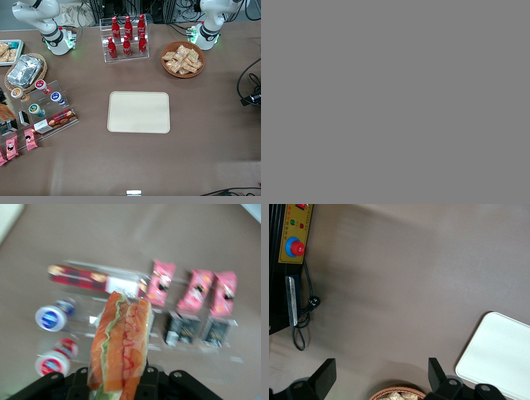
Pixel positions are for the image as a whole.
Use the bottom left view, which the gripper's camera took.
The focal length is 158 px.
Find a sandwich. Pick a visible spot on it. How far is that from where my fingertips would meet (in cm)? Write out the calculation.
Where the fingertips would meet: at (122, 356), depth ~ 15.5 cm
Sandwich: at (120, 343), depth ~ 11.9 cm
Forward = object depth - fingertip depth = 11.9 - 15.5 = -3.6 cm
Right of the fingertips ~ 0.1 cm
Down from the fingertips ~ -2.2 cm
Distance = sqrt(forward**2 + right**2 + down**2) = sqrt((-3.6)**2 + 0.1**2 + (-2.2)**2) = 4.2 cm
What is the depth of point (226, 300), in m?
0.451
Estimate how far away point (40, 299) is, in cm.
50.6
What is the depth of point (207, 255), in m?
0.486
